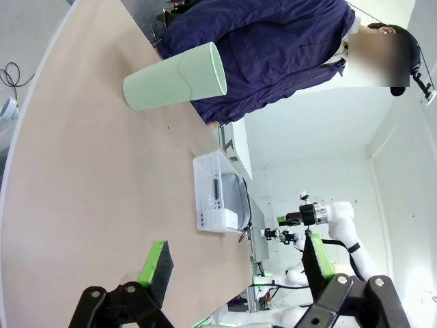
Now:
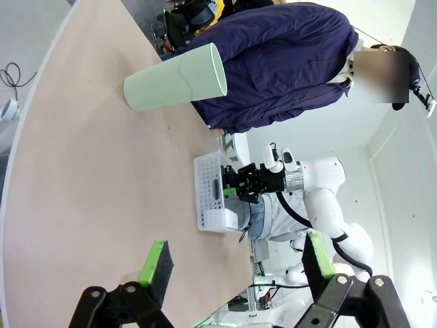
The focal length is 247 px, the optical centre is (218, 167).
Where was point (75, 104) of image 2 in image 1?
[74, 104]
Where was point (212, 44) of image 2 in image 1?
[211, 44]
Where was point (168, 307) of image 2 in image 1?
[168, 307]
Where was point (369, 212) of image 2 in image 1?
[369, 213]
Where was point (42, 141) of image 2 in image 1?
[41, 140]
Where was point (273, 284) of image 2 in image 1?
[273, 284]
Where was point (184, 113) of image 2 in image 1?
[184, 112]
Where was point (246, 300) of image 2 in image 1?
[245, 300]
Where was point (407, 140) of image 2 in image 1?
[407, 140]
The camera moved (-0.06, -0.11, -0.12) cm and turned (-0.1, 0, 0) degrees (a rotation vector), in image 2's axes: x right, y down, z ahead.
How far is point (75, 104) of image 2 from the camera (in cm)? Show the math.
Same point in image 1: (74, 104)
Lens distortion: too large to triangulate
Depth ~ 26.8 cm
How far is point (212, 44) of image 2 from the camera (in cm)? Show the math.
Same point in image 1: (211, 44)
Lens distortion: too large to triangulate
Depth ~ 35.3 cm
